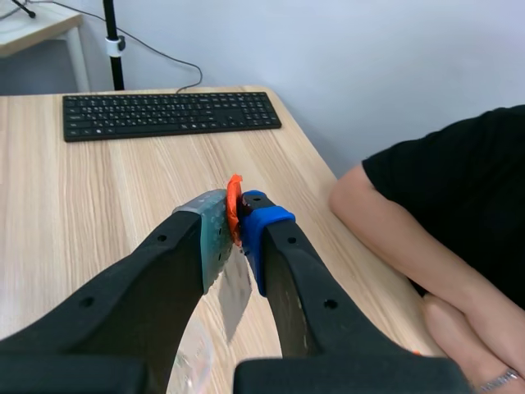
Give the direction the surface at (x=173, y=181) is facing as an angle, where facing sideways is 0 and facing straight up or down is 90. 90°
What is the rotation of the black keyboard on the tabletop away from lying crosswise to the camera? 20°
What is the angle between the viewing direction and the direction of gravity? 41°
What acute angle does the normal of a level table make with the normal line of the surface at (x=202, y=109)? 4°
